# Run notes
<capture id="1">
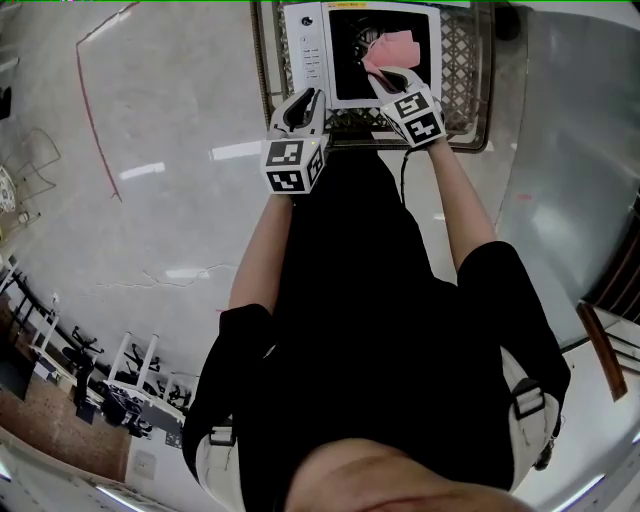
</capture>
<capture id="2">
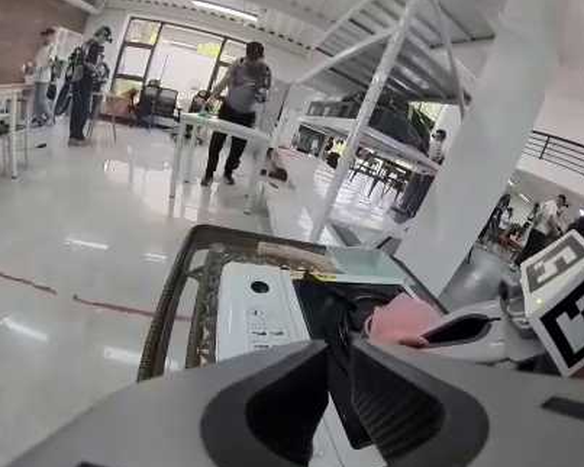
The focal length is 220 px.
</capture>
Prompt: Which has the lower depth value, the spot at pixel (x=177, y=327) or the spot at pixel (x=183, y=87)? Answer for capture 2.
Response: Going with the spot at pixel (x=177, y=327).

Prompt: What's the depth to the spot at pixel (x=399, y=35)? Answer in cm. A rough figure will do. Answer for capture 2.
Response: Maybe 56 cm.

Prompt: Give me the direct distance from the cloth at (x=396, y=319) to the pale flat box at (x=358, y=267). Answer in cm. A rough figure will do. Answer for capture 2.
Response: The distance is about 33 cm.

